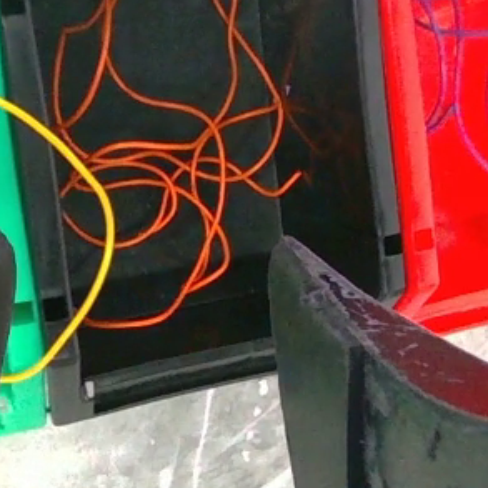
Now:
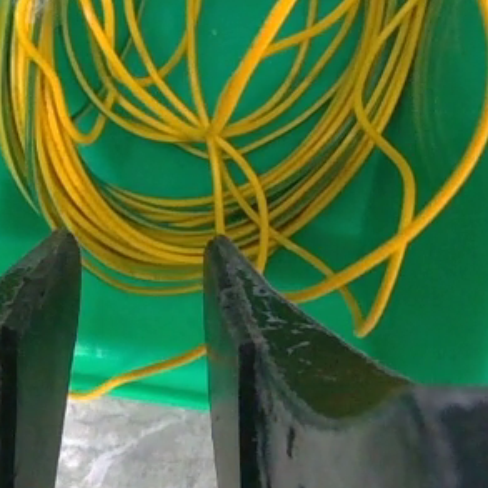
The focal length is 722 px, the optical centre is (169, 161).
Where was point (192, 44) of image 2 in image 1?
out of view
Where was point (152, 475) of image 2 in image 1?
out of view
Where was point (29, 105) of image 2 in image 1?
out of view
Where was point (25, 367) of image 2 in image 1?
on the gripper
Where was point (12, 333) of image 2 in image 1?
on the gripper
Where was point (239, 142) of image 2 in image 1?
out of view
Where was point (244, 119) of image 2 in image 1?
out of view
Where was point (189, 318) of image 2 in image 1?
out of view
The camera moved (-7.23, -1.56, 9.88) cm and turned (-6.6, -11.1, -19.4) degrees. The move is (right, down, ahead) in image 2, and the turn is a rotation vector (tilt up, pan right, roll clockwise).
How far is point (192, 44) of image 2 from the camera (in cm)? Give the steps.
Same point in image 1: out of view, so can't triangulate
Depth by eye: about 18.1 cm
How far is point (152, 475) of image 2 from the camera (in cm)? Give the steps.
Same point in image 1: out of view, so can't triangulate
Depth by eye: about 21.4 cm
